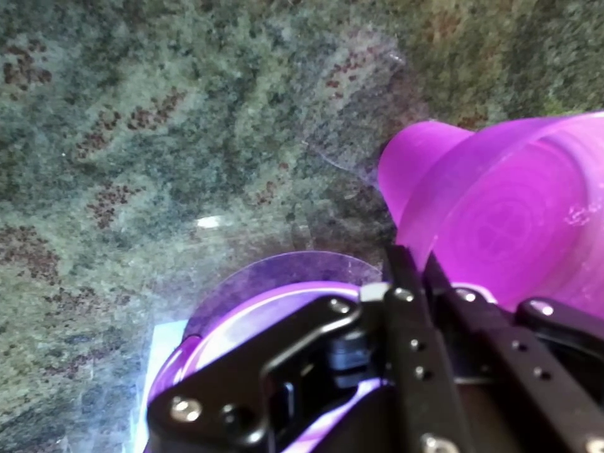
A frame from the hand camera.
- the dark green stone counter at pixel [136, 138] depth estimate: 25.2 centimeters
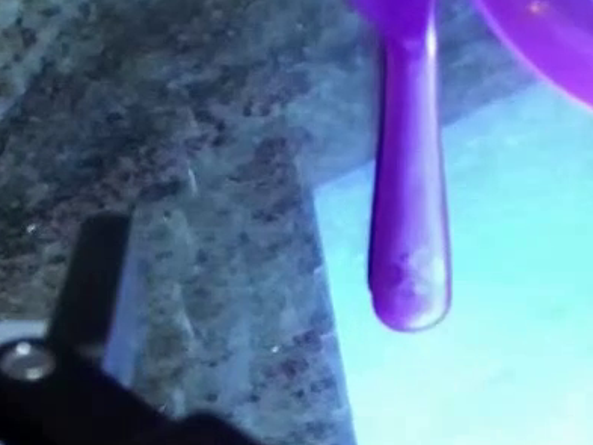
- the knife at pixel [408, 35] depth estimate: 26.5 centimeters
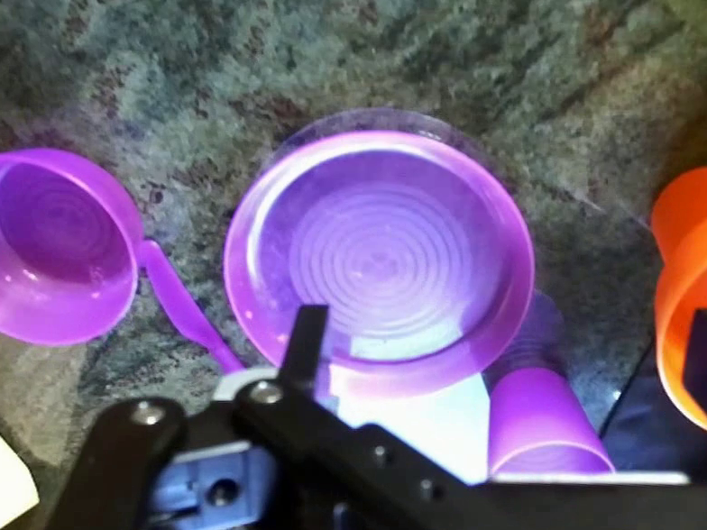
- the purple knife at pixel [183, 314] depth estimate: 44.3 centimeters
